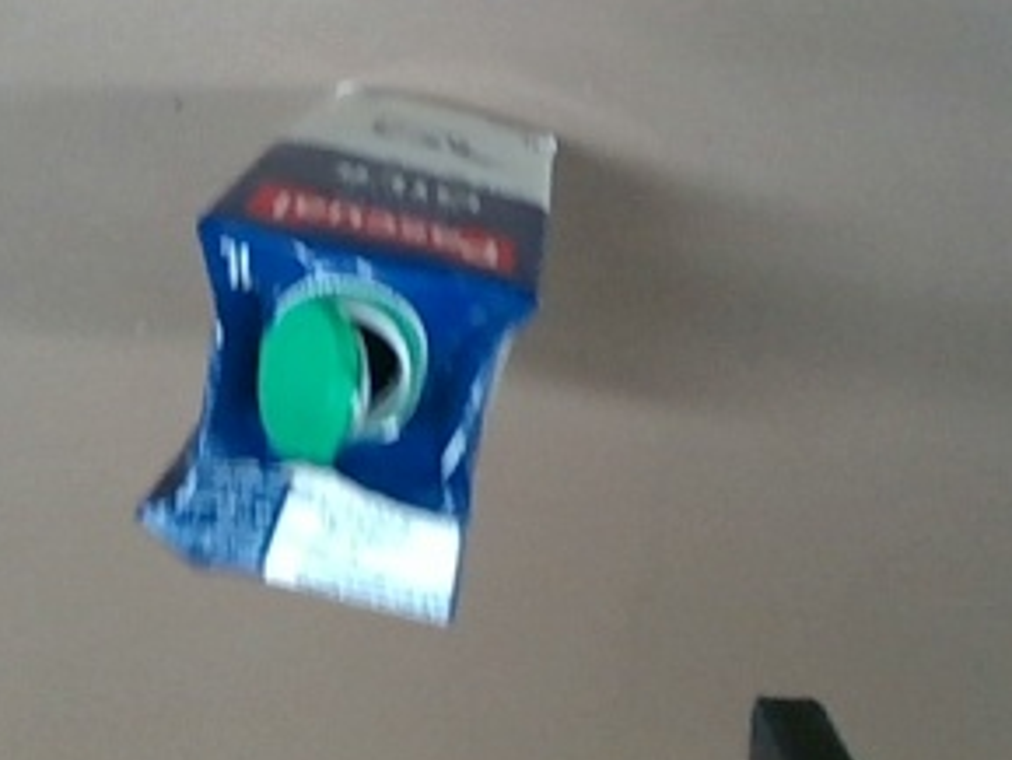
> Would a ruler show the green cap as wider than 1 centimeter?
Yes
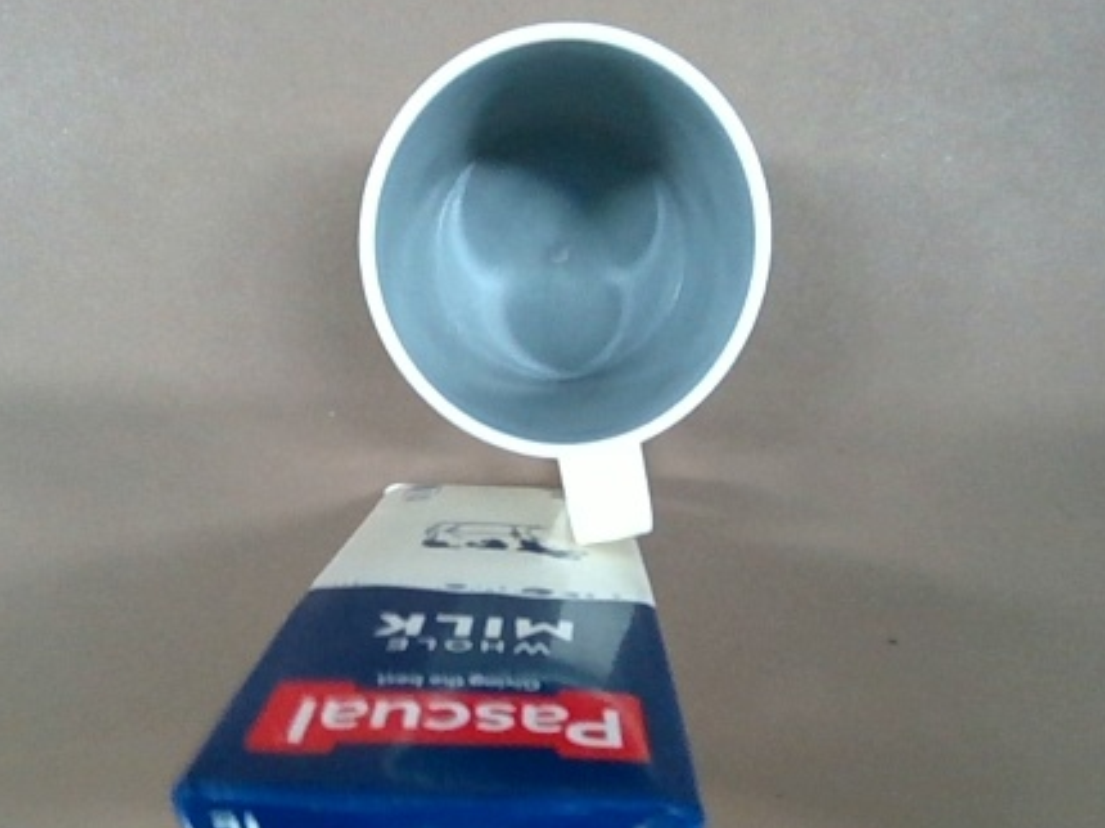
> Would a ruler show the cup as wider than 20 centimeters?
No
